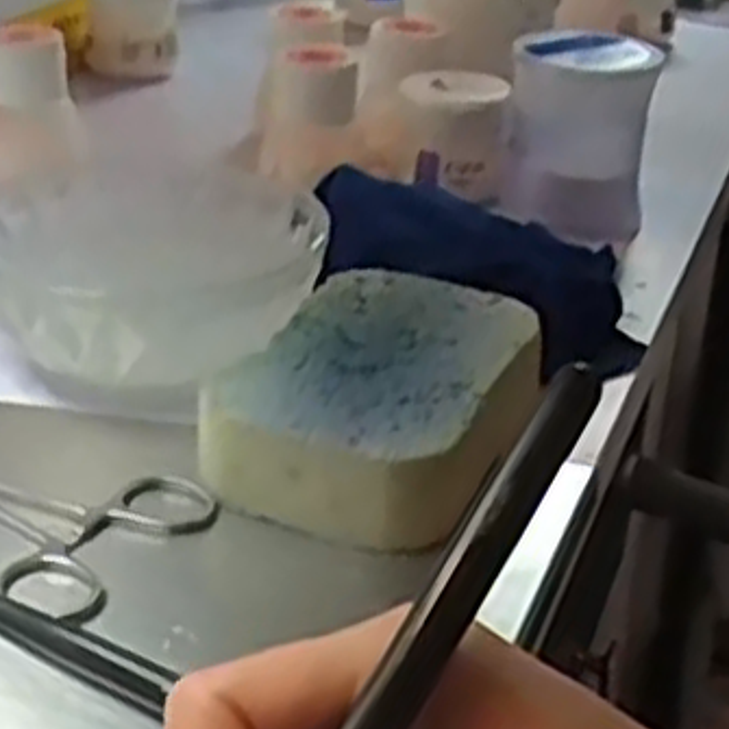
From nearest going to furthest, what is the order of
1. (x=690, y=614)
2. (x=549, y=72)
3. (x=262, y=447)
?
(x=262, y=447)
(x=549, y=72)
(x=690, y=614)

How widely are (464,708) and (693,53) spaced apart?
740 mm

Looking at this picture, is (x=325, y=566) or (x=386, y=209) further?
(x=386, y=209)

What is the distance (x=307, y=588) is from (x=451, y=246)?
16.8 centimetres

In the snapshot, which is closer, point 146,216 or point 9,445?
point 9,445

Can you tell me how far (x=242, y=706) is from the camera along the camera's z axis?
21.5 centimetres

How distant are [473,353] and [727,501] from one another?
0.559ft

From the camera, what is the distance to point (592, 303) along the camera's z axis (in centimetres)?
49.3

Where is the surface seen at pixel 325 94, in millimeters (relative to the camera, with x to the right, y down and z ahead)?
(-17, -119, 604)

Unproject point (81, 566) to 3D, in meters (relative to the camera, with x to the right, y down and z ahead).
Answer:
(-0.075, 0.054, 0.359)

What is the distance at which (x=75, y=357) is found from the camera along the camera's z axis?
1.379 ft

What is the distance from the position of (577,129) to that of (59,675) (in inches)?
14.35

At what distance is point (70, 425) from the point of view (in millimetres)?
439

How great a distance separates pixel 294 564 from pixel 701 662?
1.994 ft

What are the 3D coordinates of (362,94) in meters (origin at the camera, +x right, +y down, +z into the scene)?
(-0.001, -0.123, 0.622)

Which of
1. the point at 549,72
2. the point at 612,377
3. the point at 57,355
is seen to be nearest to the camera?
the point at 57,355

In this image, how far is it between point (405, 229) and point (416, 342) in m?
0.082

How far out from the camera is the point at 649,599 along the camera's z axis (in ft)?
2.897

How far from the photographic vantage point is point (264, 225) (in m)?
0.494

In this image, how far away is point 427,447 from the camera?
1.201 ft

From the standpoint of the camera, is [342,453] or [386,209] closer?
[342,453]

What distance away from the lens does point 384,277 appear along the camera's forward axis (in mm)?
465

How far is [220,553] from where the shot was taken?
379 millimetres
